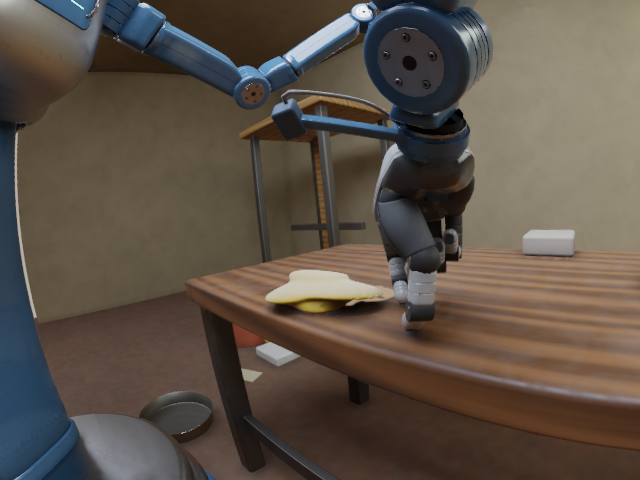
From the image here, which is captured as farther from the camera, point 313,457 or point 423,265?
point 313,457

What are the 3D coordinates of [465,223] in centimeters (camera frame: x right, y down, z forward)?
(120.3, -13.6, 241.6)

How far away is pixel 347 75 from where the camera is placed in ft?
10.02

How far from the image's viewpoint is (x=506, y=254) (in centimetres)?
62.2

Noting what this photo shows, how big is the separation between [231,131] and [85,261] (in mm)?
2187

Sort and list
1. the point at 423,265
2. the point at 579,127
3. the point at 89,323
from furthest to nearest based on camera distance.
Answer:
1. the point at 89,323
2. the point at 579,127
3. the point at 423,265

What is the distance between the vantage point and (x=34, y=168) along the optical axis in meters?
2.03

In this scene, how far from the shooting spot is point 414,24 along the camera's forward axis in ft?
0.50

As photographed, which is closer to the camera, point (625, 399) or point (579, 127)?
point (625, 399)

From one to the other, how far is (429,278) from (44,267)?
326.3cm

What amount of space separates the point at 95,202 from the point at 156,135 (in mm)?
948

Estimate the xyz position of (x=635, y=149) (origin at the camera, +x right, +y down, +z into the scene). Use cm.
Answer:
(212.5, -61.0, 129.5)

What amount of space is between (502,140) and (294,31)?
2080 mm

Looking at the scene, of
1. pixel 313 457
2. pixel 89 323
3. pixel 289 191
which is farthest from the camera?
pixel 289 191

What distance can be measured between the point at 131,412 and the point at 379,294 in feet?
4.08

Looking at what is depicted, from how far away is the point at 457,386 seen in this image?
0.745ft

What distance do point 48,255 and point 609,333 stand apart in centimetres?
343.3

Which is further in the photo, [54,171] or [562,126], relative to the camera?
[54,171]

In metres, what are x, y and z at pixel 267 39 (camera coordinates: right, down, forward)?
(-0.509, -1.942, 2.601)

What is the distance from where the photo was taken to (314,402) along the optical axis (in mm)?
1112

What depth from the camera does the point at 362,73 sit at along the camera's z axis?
9.547 ft

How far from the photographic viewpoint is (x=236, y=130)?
11.614ft

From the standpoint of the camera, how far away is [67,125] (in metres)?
2.23
